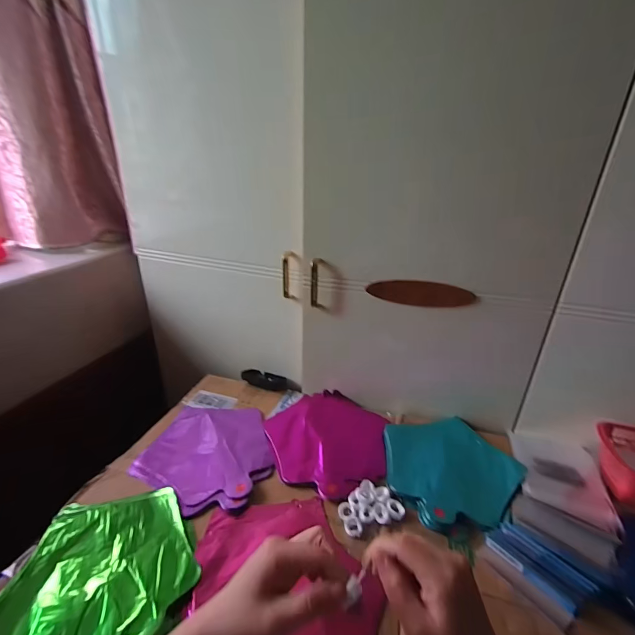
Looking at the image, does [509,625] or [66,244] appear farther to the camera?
[66,244]

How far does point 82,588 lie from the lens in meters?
0.45

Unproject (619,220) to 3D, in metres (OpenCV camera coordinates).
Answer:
(0.820, -0.261, 0.998)

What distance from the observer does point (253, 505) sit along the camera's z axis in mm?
577

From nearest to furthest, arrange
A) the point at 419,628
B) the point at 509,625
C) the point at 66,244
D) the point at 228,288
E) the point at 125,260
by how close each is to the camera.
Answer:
the point at 419,628 < the point at 509,625 < the point at 228,288 < the point at 66,244 < the point at 125,260

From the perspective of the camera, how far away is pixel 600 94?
1.715 feet

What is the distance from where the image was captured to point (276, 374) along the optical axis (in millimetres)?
906

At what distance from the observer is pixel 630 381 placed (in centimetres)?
104.5

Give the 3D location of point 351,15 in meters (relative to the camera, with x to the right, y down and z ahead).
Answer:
(0.055, -0.496, 0.593)

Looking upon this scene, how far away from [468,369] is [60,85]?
4.107 feet

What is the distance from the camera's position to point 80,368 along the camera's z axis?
1.12 meters

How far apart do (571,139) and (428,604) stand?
64.9 centimetres

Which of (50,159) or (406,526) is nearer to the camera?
(406,526)

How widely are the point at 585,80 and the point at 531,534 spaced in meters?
0.66

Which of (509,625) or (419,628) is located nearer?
(419,628)

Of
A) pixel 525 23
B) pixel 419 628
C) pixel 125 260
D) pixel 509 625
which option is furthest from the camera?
pixel 125 260

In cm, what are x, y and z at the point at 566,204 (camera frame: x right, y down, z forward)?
(41.2, -18.6, 60.5)

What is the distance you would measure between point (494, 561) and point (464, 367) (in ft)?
1.31

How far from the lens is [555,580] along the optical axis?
1.561 feet

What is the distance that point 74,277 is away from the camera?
1040 millimetres

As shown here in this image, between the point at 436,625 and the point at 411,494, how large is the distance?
35.9 cm

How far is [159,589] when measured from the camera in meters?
0.44

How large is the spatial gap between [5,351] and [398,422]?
3.260 ft
